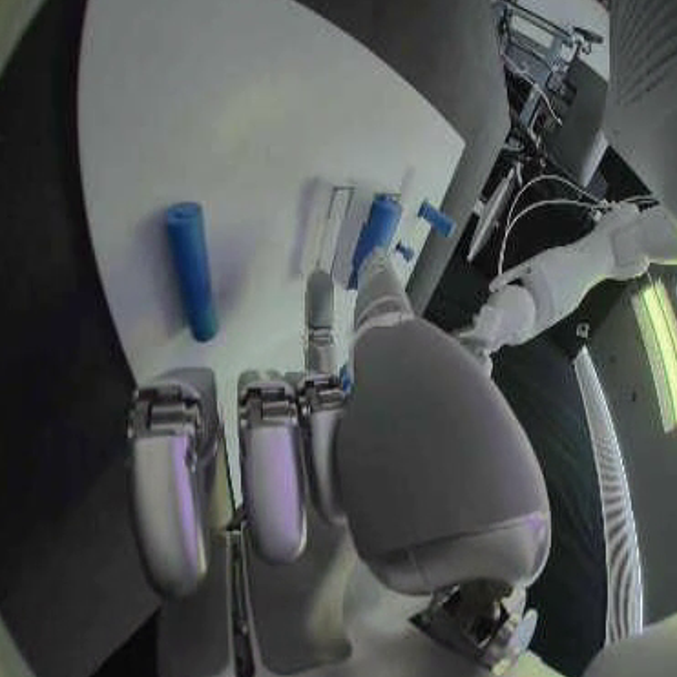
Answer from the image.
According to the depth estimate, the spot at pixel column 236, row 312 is 135 millimetres from the camera.
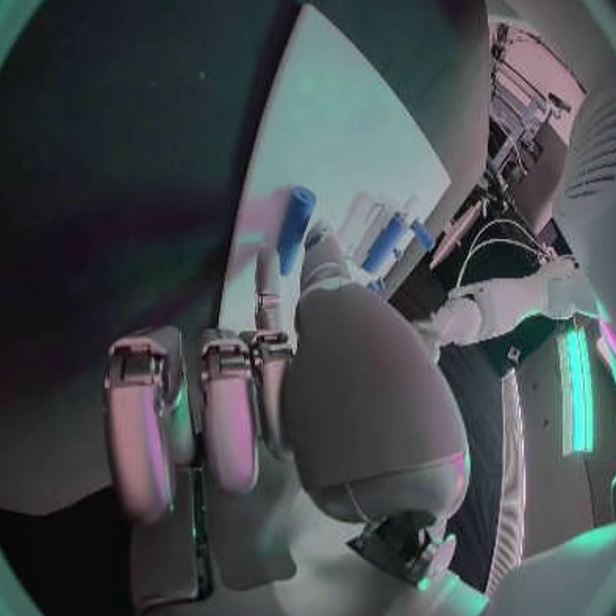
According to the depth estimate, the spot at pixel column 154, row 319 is 111 millimetres from the camera.
